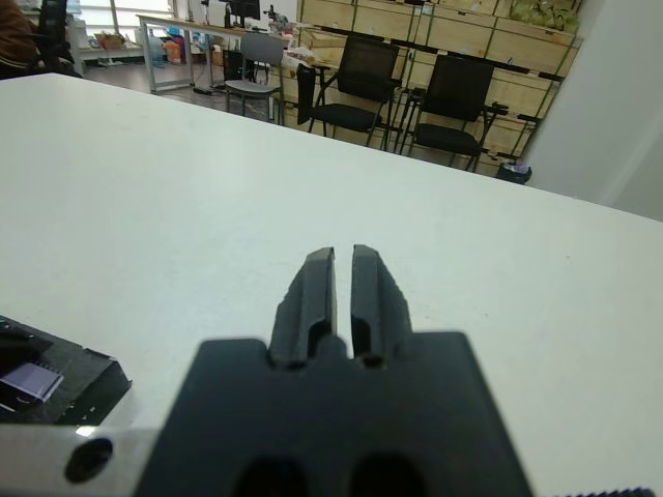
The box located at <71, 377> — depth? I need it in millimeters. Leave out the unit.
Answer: 143
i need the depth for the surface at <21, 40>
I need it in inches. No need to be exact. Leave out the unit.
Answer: 63
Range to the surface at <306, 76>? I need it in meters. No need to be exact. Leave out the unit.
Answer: 2.34
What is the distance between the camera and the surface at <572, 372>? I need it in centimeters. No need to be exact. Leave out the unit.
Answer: 23
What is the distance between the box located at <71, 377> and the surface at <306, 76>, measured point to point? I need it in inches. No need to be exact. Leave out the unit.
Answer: 105
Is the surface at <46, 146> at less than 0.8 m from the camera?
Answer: Yep
